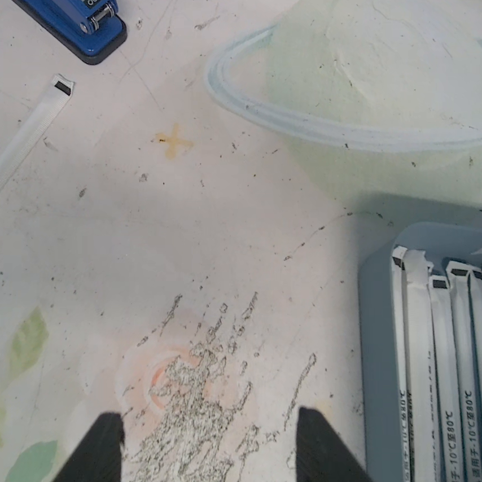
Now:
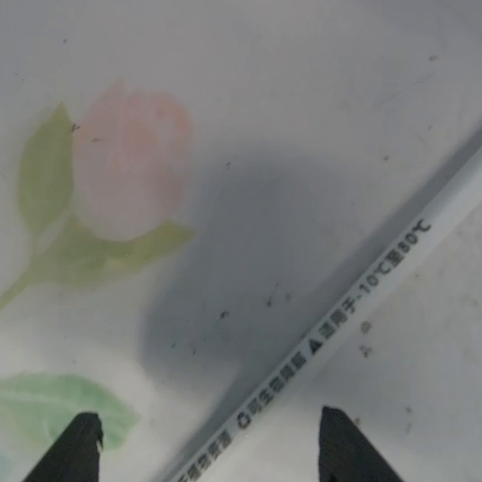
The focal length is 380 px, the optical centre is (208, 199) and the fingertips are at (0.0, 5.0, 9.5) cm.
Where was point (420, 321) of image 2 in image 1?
out of view
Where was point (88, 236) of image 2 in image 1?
out of view
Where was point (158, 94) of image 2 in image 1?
out of view
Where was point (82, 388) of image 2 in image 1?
out of view
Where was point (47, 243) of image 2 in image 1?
out of view
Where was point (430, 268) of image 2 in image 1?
[1, 199]
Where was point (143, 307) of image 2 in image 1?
out of view
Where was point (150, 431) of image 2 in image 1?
out of view
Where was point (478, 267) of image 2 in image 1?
[25, 193]
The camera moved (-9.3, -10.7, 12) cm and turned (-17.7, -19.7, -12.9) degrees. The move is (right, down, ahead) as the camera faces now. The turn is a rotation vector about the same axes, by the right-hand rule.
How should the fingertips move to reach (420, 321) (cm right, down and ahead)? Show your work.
Match in image 1: out of view, so can't triangulate
Estimated depth: about 11.0 cm
Right of the camera: about 6.2 cm
Down from the camera: about 3.3 cm
From the fingertips = (right, down, depth) - fingertips = (6.2, 3.3, 11.0) - (0.0, 5.0, 9.5) = (6.2, -1.7, 1.5) cm
Between the fingers? no
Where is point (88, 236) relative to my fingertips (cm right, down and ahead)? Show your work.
Match in image 1: out of view, so can't triangulate
Estimated depth: about 12.2 cm
Right of the camera = (x - centre x) * depth / focal length = (88 - 208) * 12.2 / 380 = -3.9 cm
Down from the camera = (y - centre y) * depth / focal length = (236 - 199) * 12.2 / 380 = 1.2 cm
From the fingertips = (right, down, depth) - fingertips = (-3.9, 1.2, 12.2) - (0.0, 5.0, 9.5) = (-3.9, -3.8, 2.7) cm
Between the fingers? no
